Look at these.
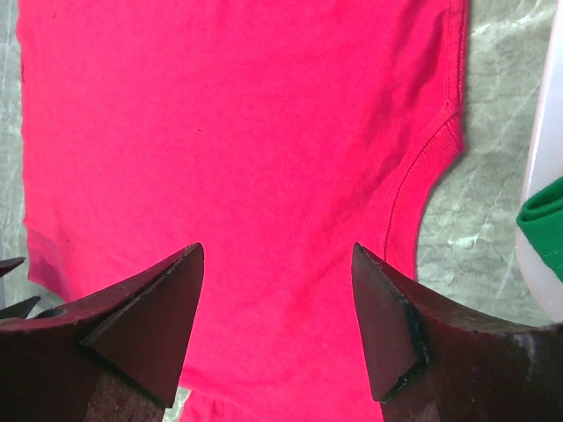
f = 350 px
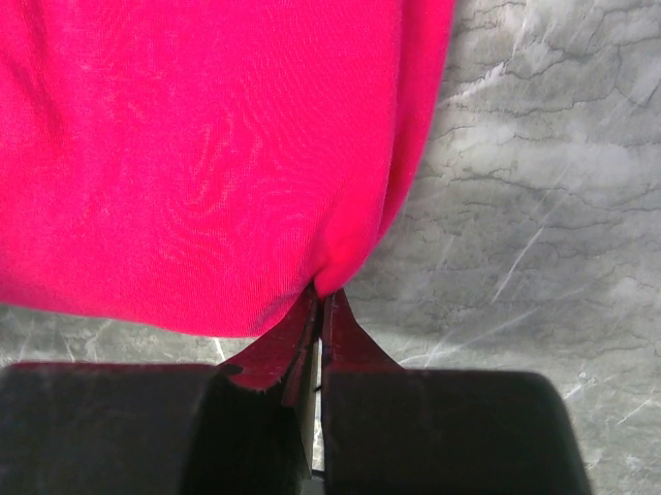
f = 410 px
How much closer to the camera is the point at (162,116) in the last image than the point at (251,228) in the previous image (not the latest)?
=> 18.4 centimetres
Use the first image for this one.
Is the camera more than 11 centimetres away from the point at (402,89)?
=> Yes
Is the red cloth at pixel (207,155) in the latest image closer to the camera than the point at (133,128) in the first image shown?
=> Yes
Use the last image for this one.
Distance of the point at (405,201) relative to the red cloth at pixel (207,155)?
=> 6.4 centimetres
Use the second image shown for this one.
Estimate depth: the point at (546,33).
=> 10.1 centimetres
